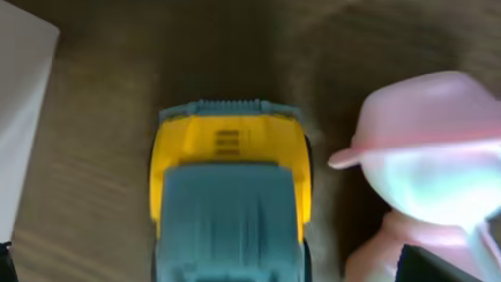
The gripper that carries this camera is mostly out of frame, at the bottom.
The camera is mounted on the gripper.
Measured in the wrist cam image, the pink rounded toy's vertical distance from the end effector's aim line is 21 millimetres up.
Compared with the jaws, the pink rounded toy is off to the right.
Only counting the approach direction, the pink rounded toy is forward of the fingertip plane by 34 millimetres.
